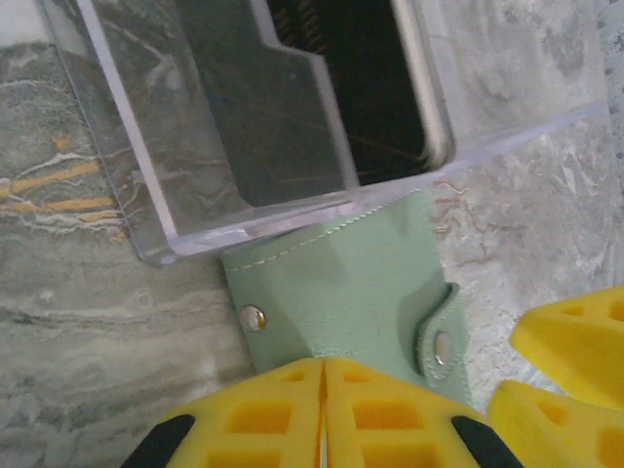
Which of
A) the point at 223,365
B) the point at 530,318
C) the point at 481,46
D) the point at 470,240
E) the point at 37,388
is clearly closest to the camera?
the point at 37,388

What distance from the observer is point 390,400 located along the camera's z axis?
69mm

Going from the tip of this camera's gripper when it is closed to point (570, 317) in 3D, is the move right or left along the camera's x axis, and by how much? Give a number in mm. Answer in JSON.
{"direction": "right", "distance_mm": 75}

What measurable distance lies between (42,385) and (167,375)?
0.075 feet

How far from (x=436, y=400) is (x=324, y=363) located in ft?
0.084

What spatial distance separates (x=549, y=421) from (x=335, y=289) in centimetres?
6.1

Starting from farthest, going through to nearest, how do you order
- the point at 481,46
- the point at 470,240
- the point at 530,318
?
the point at 481,46 > the point at 470,240 > the point at 530,318

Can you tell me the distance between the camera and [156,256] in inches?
3.32

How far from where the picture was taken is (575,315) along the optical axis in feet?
0.379

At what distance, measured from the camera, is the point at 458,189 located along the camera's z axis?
18.4 centimetres

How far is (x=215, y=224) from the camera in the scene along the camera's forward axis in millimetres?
95

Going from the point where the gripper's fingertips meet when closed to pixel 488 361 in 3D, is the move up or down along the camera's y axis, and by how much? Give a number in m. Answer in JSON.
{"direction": "down", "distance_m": 0.028}

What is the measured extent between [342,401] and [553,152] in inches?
12.03

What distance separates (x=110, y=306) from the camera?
0.077 meters

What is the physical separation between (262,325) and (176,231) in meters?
0.031

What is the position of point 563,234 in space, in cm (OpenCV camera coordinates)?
(19.3, 0.0, 29.7)

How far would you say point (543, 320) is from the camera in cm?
11.9

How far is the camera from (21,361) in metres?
0.067

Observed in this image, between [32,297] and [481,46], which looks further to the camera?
[481,46]

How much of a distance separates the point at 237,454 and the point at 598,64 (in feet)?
1.886

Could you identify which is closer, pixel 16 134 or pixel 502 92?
pixel 16 134

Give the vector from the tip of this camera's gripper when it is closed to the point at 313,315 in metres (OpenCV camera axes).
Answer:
(-0.002, -0.012, 0.015)

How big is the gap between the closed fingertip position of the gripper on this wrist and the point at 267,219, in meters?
0.043

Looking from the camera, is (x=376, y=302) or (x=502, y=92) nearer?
(x=376, y=302)

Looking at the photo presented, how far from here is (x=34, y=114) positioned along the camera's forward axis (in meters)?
0.071

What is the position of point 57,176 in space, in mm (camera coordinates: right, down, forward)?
(-50, -11, 73)

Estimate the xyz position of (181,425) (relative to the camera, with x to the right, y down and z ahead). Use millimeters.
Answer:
(-21, 30, 60)
